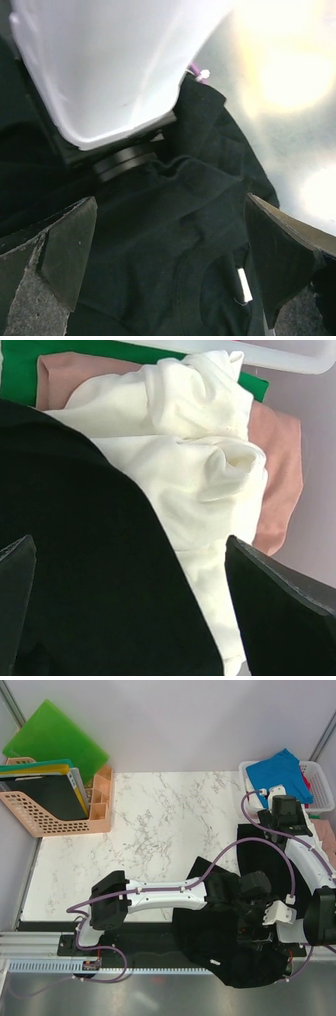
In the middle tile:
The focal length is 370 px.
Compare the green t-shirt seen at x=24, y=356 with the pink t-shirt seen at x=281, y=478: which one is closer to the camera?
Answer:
the green t-shirt
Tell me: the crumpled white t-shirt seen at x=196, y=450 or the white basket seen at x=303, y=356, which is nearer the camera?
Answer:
the crumpled white t-shirt
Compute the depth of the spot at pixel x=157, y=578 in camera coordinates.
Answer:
21.0 cm
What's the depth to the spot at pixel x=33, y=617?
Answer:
18.9 cm
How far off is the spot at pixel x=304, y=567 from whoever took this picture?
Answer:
36.2 cm
